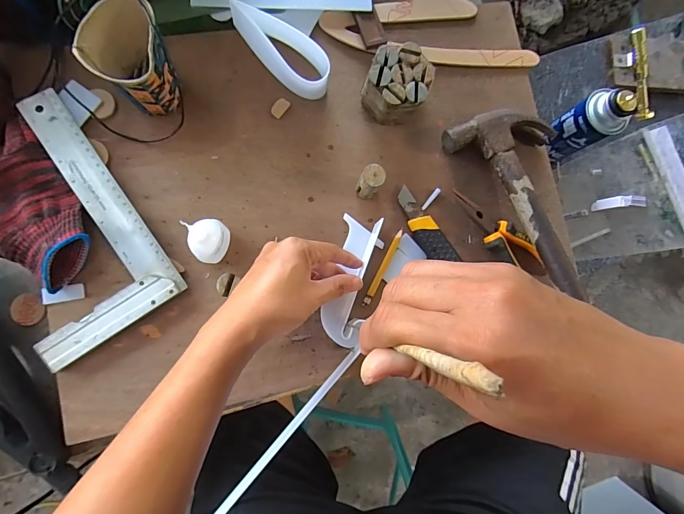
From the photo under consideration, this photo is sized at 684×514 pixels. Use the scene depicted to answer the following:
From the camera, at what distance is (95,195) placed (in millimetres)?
391

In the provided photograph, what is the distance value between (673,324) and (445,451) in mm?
1206

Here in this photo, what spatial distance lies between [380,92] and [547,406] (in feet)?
1.157

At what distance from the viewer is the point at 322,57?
16.12 inches

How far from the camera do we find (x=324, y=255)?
14.45 inches

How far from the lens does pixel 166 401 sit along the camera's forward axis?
0.850ft

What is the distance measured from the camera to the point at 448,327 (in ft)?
0.523

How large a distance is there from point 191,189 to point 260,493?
0.361 metres

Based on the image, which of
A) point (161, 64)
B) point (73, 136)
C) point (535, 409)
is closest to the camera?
point (535, 409)

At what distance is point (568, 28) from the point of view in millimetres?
1211

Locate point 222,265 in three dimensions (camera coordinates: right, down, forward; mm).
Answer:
(-133, 10, 412)

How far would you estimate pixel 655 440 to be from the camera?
156mm

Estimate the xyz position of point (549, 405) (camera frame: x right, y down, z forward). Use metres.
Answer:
(0.085, 0.061, 0.153)

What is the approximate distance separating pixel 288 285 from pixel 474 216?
0.247m

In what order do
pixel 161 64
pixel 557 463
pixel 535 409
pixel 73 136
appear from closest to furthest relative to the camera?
pixel 535 409, pixel 161 64, pixel 73 136, pixel 557 463

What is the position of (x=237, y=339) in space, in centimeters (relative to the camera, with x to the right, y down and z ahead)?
(-8.0, 6.3, 28.4)

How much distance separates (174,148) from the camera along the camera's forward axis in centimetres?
41.9

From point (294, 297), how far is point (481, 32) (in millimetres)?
422

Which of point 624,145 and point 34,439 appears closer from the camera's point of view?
point 34,439

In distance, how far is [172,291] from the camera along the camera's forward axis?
391 millimetres

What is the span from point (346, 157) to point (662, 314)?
1412 mm

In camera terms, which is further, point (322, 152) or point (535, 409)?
point (322, 152)
